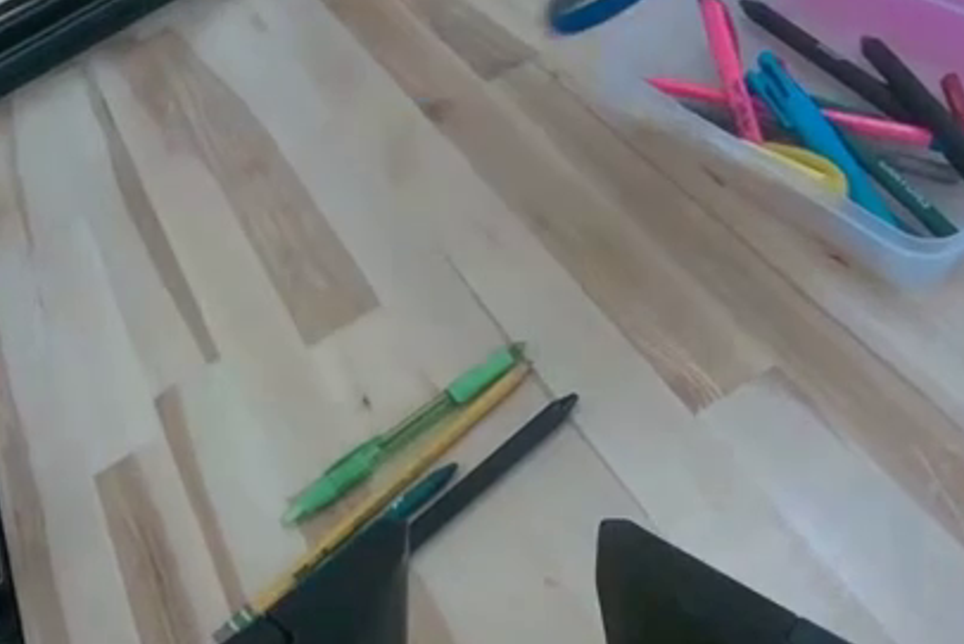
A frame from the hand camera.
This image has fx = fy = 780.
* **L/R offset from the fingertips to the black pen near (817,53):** Right by 19.5 cm.
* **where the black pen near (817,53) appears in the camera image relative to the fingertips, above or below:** Above.
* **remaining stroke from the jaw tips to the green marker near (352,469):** 23.5 cm.
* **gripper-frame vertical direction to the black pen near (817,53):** Up.
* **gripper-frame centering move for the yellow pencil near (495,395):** Right by 1.8 cm; down by 6.3 cm.
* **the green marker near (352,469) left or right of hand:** Left.
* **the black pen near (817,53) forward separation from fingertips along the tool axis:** 35.7 cm.
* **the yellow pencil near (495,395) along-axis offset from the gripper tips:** 25.1 cm.
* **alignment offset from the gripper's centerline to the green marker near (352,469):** Left by 4.8 cm; down by 9.4 cm.
